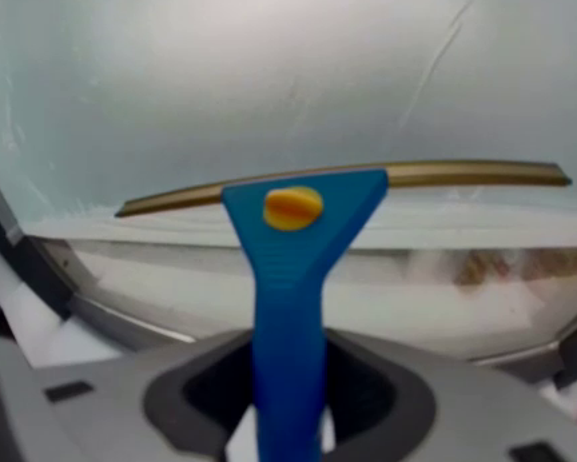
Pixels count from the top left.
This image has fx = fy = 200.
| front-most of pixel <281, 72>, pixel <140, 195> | Pixel <281, 72>. |
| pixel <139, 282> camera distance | 23.0 inches. |
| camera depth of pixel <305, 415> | 2.8 inches. |
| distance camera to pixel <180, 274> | 22.9 inches. |
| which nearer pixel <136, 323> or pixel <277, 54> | Pixel <277, 54>. |
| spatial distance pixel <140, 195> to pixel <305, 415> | 7.9 inches. |
